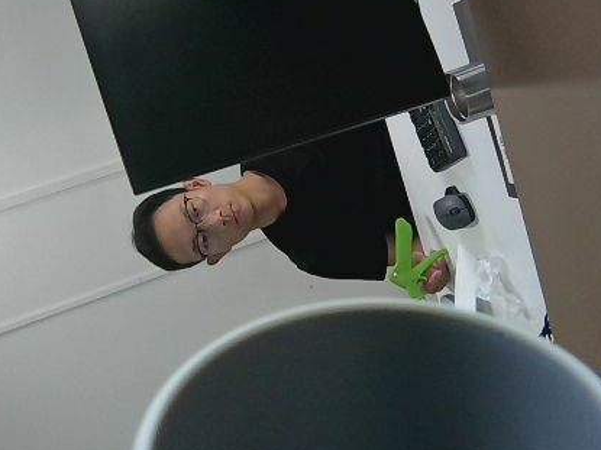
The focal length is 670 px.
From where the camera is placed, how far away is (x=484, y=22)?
0.597 meters

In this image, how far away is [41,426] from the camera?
99.85 inches

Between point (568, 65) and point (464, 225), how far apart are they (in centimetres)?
60.1

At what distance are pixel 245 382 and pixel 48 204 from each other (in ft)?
7.982

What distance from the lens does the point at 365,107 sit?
2.072 ft

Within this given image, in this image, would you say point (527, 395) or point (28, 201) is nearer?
point (527, 395)

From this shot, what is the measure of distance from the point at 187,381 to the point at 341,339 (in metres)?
0.037

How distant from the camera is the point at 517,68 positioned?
57.2 cm

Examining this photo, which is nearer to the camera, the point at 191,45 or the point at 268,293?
the point at 191,45

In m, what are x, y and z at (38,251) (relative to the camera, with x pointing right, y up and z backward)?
(-0.941, -0.092, -2.442)

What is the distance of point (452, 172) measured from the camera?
1.085m

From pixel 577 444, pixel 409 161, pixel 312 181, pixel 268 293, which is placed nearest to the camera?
pixel 577 444

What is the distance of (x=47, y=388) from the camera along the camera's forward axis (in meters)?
2.523

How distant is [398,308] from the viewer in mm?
156

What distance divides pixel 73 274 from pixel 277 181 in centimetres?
127.9

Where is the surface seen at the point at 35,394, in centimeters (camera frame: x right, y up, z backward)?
(-97.0, -61.9, -251.8)

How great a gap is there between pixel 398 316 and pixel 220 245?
1.319m

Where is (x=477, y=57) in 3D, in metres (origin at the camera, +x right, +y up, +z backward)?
(0.192, 0.183, -0.714)

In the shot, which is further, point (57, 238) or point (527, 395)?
point (57, 238)

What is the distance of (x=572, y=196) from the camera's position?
22.18 inches

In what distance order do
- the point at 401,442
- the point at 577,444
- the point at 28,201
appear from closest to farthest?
the point at 577,444, the point at 401,442, the point at 28,201

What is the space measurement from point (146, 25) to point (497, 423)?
55.3cm

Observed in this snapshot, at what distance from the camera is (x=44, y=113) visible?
235.6cm
